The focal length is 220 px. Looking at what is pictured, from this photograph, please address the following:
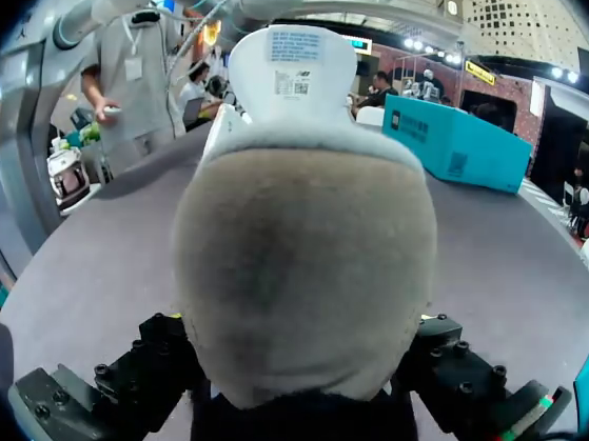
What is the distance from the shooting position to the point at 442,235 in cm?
21.1

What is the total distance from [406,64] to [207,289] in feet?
20.858

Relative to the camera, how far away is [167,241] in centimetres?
19.1

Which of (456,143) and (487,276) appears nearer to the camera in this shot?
(487,276)

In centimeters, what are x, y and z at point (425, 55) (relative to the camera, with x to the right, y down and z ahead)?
(325.9, -423.9, 371.0)

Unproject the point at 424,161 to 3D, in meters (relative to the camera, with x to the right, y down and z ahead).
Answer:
(0.271, -0.125, 0.397)

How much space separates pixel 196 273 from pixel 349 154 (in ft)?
0.137

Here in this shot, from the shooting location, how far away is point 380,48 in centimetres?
408.4

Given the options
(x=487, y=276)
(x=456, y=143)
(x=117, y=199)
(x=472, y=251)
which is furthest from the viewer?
(x=456, y=143)

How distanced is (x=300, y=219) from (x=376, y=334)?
0.033 meters

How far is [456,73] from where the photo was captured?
138.29 inches

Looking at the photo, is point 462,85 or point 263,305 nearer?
point 263,305

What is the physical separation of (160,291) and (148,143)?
88.1cm

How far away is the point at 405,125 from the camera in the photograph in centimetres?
47.1

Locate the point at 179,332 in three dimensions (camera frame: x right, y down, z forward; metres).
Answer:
(-0.043, 0.041, 0.067)

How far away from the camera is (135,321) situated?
11.7cm

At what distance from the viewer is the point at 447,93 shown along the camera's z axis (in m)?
3.883

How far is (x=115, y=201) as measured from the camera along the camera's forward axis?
259 millimetres

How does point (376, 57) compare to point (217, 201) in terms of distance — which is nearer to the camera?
point (217, 201)

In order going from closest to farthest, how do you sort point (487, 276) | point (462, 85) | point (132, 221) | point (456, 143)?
point (487, 276), point (132, 221), point (456, 143), point (462, 85)

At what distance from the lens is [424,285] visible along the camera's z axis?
4.7 centimetres

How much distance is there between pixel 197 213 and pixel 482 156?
490 millimetres

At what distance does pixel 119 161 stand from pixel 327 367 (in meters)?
0.987
